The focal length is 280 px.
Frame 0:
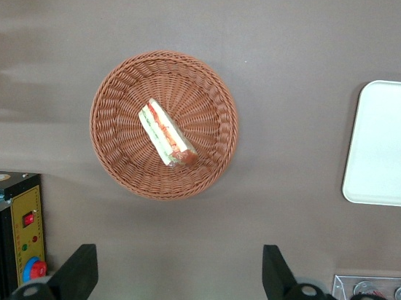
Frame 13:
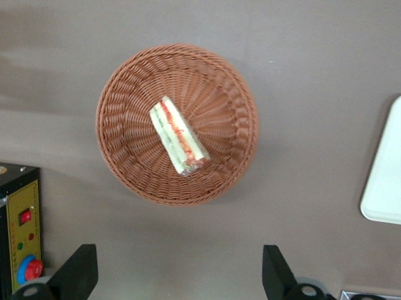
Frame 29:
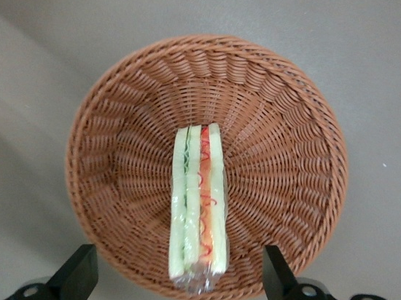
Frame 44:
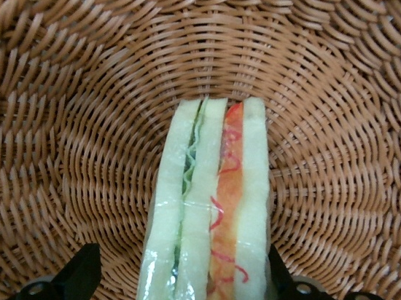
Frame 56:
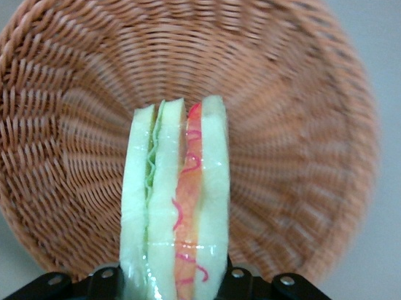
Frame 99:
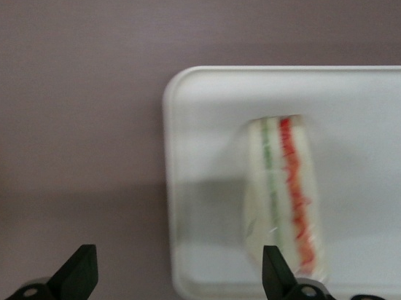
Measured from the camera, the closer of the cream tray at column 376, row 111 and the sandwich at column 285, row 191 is the sandwich.
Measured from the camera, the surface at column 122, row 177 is 30.1 centimeters away.
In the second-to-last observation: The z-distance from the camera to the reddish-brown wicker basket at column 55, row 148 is 26.2 centimeters.
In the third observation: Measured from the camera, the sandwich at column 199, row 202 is 26.0 centimeters away.
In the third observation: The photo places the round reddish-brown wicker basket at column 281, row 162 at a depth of 32.3 centimeters.
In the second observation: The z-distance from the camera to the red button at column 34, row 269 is 57.5 centimeters.
